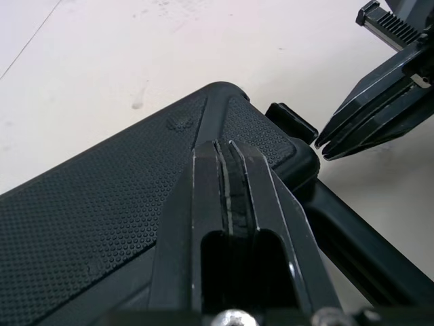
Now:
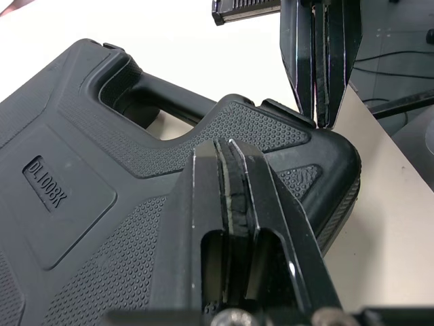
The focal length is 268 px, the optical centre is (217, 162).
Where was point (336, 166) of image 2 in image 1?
moved
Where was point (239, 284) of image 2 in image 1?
on the gripper
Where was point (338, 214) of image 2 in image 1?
on the gripper
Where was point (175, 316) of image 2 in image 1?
on the gripper
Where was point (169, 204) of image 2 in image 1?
on the gripper
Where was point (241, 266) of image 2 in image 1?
on the gripper
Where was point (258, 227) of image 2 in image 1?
on the gripper
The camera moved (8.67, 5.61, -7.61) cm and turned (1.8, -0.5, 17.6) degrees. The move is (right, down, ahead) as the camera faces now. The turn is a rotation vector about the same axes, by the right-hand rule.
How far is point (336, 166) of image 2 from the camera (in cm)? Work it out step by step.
Same point in image 1: it moved, so can't triangulate
Depth by eye ≈ 10.0 cm
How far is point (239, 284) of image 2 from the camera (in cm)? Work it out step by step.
Same point in image 1: it moves with the camera, so can't triangulate
Depth by eye ≈ 6.2 cm
